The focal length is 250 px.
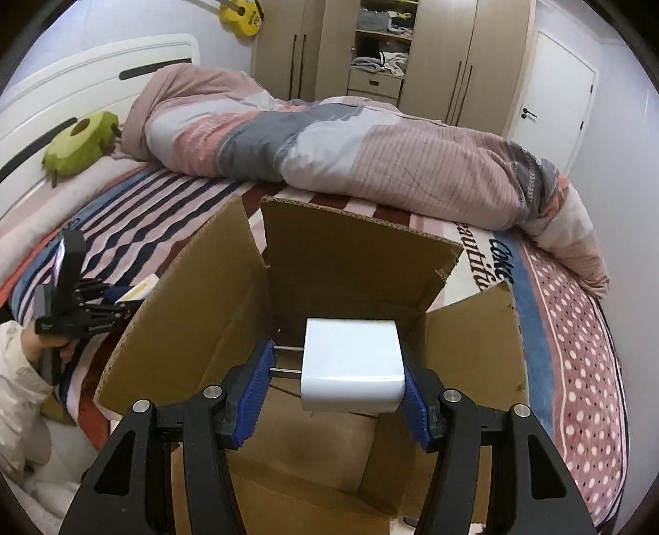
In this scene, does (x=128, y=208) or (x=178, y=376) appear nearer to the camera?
(x=178, y=376)

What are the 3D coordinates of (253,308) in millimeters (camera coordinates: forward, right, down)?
(197, -60, 22)

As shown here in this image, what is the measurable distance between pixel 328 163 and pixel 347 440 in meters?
0.470

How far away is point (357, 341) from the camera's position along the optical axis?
0.111 meters

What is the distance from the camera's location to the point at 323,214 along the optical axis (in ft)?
0.473

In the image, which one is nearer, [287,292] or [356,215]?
[356,215]

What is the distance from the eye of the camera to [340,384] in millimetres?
94

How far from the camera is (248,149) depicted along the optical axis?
480 mm

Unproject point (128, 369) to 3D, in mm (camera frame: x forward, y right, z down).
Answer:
(81, -89, 40)

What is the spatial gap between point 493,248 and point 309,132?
476mm

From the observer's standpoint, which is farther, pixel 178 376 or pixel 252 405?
pixel 178 376

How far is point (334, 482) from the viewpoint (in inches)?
6.94

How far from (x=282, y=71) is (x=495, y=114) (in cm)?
170.3

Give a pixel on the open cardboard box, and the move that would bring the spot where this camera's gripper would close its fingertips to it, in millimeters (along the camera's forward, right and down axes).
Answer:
(206, 313), offset (10, -75, -17)

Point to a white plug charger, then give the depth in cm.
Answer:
(352, 364), 10.1 cm

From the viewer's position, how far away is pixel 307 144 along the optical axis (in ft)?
1.555

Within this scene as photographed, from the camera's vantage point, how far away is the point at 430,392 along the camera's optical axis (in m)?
0.077

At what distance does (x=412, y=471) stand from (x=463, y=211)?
51.6 cm

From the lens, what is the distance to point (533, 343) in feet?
0.985

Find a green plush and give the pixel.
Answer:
(80, 144)
